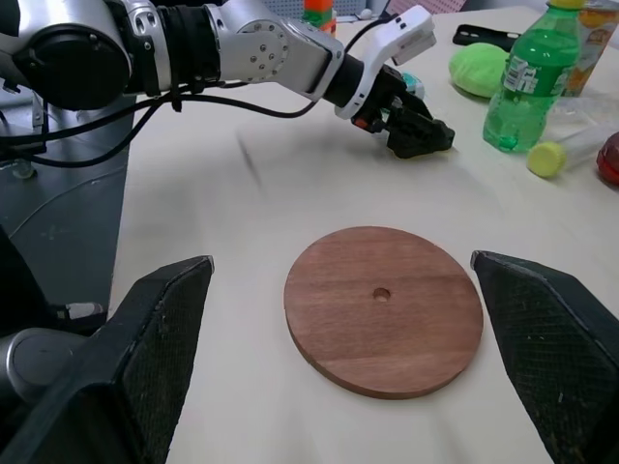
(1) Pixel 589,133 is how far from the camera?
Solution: I'd estimate 0.413 metres.
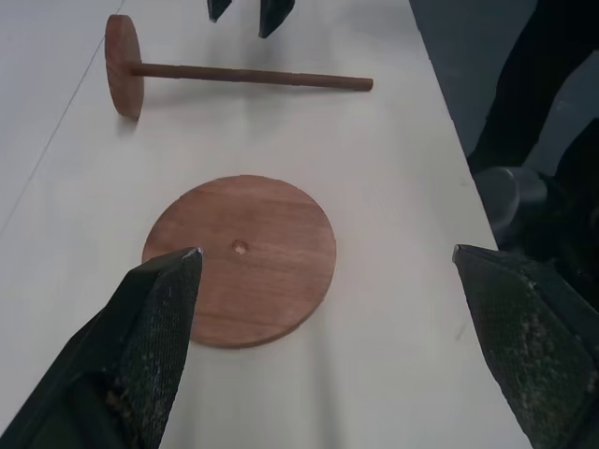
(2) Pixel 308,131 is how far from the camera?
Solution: I'd estimate 0.342 metres.
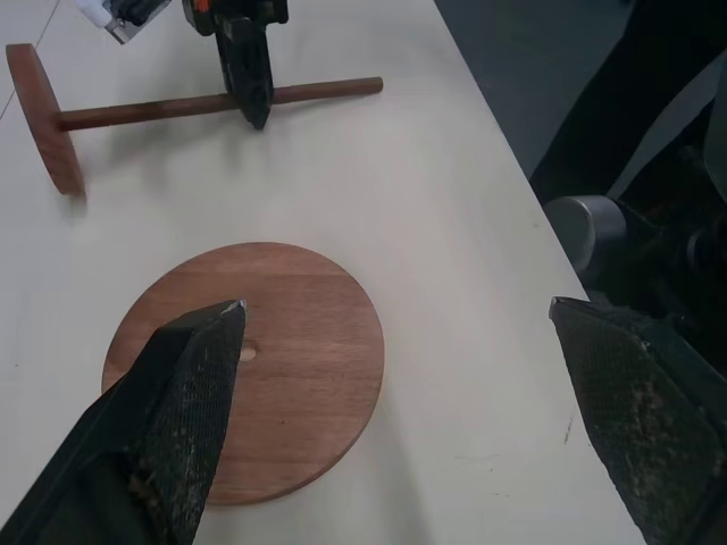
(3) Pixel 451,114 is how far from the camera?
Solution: I'd estimate 0.349 metres.
